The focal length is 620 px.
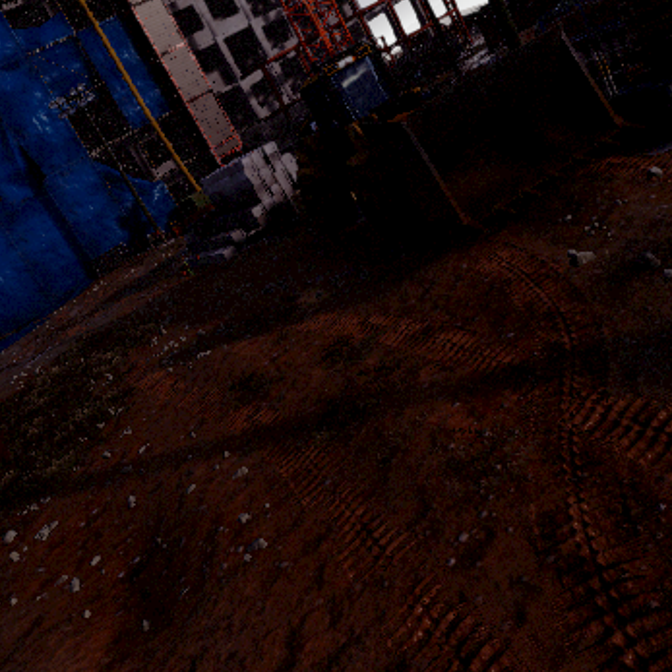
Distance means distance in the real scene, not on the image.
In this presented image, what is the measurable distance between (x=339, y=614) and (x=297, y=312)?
28.2 feet

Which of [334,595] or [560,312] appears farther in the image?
[560,312]

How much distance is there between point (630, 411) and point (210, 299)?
14.6 metres

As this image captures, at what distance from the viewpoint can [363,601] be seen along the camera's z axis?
5696 millimetres

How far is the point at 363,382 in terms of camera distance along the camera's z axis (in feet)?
29.6

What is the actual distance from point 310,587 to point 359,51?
12.9 m

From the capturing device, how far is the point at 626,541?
16.6 ft

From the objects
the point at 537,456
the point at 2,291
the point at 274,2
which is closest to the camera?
the point at 537,456

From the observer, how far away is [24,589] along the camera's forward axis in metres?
8.64

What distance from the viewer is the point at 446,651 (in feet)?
16.2

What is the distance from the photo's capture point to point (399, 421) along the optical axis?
305 inches

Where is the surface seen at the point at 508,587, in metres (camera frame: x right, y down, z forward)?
(1.29, 1.92, 5.17)

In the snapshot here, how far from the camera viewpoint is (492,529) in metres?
5.72

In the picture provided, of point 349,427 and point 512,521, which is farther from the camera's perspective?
point 349,427

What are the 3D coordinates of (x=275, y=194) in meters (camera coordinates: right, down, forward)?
(-2.57, -5.89, 24.97)

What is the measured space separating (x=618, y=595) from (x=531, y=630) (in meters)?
0.64

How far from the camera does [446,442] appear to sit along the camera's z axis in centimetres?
693

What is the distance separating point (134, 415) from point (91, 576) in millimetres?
4972

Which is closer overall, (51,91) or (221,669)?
(221,669)

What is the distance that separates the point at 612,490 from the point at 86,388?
1453cm

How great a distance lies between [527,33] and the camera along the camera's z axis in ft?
95.9

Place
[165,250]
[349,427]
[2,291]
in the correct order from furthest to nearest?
1. [2,291]
2. [165,250]
3. [349,427]

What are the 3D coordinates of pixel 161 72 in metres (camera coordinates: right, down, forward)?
(-13.76, -20.74, 45.79)
